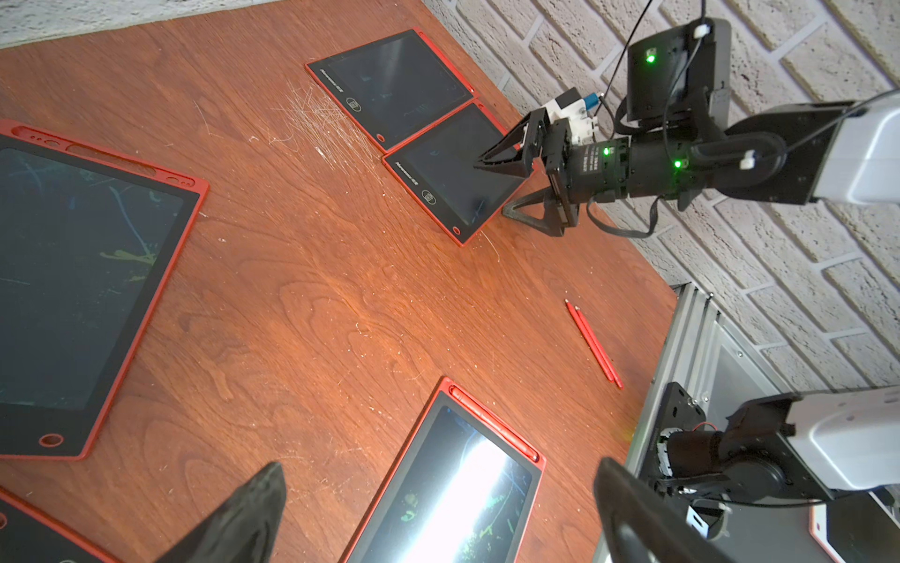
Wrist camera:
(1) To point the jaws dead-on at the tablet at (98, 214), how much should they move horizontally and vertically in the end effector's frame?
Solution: left: 28.3 cm; up: 2.4 cm
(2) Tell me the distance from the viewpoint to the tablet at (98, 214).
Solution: 25.7 cm
